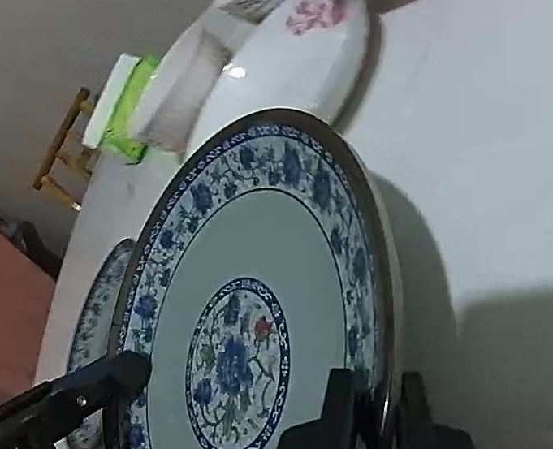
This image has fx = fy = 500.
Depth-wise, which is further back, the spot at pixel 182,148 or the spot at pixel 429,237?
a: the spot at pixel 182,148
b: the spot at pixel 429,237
a
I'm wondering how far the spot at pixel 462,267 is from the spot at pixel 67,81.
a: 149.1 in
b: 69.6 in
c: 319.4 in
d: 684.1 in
b
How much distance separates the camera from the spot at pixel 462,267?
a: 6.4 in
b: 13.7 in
a
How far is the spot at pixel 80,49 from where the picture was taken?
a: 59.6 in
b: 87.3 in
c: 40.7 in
a
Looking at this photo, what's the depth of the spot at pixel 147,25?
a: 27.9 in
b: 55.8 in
b
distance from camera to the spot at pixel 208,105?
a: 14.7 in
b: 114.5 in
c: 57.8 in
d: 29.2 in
a
